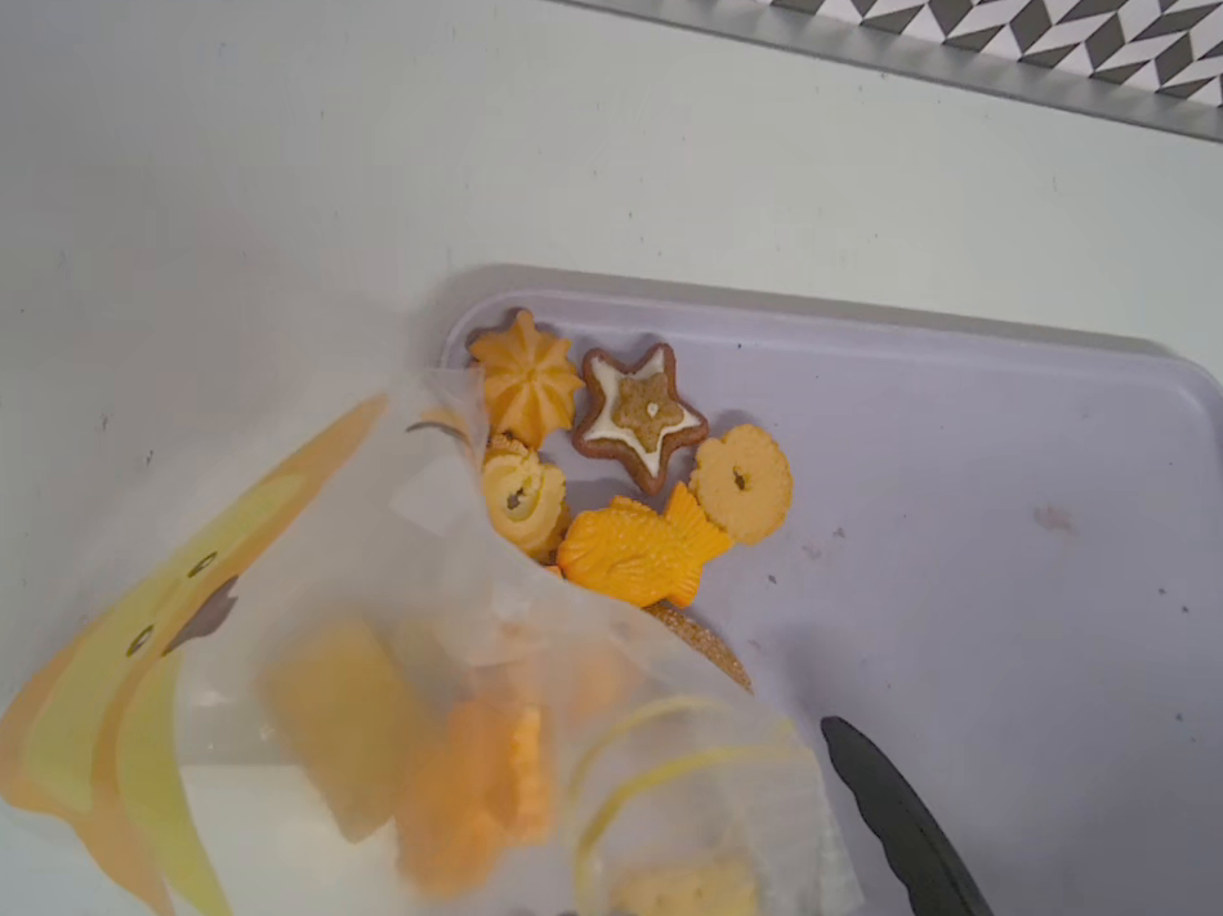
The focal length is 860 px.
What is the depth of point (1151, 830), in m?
0.361
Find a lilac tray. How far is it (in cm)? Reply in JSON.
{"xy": [1005, 593], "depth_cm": 36.5}
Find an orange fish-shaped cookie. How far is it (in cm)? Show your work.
Pixel: (635, 555)
Edge pixels: (597, 511), (699, 586)
Size in pixels = sqrt((699 - 597)^2 + (586 - 511)^2) = 127 px
Physical size ≈ 4.4 cm
Distance = focal length * physical size / size in pixels = 860 * 4.4 / 127 = 29.8 cm
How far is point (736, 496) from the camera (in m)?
0.321
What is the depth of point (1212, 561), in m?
0.411
